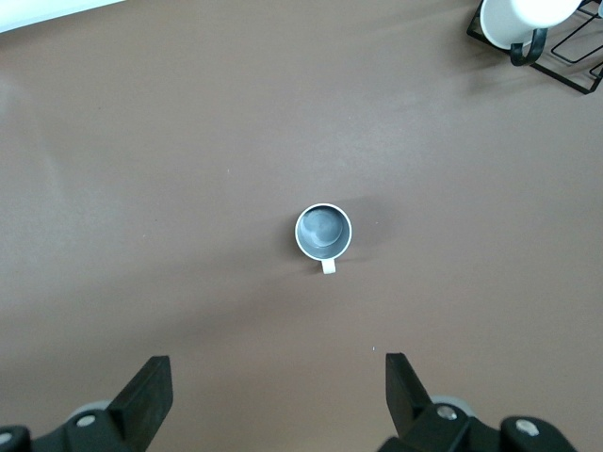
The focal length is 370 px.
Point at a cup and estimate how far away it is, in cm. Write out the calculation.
Location: (323, 226)
Endpoints: (303, 211), (343, 251)
Size in pixels = sqrt((343 - 303)^2 + (251 - 211)^2) = 57 px
True size ≈ 9.5 cm
Distance from the camera = focal length * true size / size in pixels = 370 * 9.5 / 57 = 61.7 cm
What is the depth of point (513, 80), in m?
0.587
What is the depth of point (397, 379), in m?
0.130
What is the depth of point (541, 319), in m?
0.629
